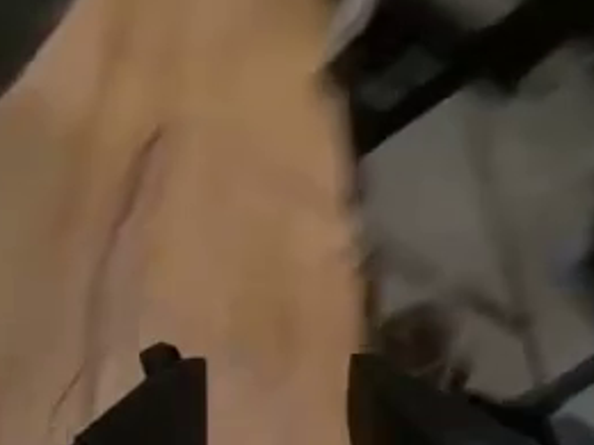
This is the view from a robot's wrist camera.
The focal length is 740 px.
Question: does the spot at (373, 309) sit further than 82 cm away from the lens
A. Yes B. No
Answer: B

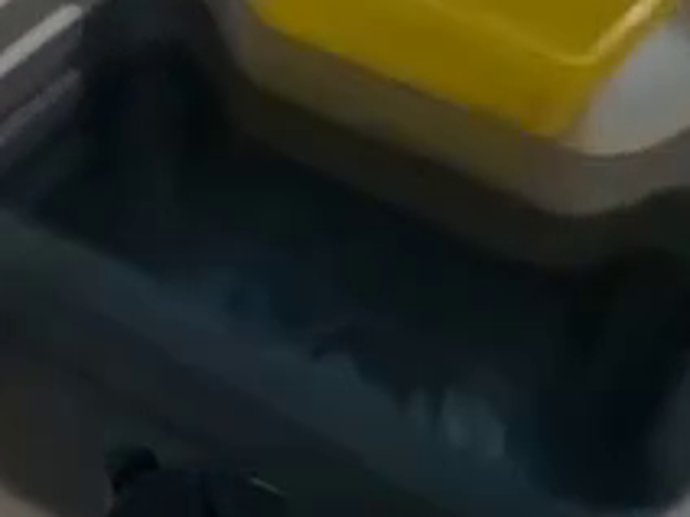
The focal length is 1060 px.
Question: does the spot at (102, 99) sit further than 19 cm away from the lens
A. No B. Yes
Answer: B

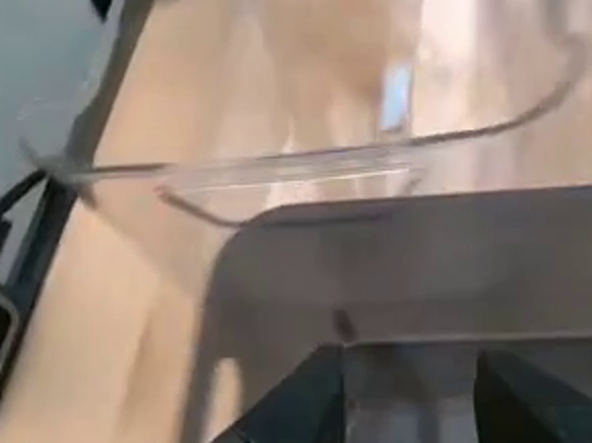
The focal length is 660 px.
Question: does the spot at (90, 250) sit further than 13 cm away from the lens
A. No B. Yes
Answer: B

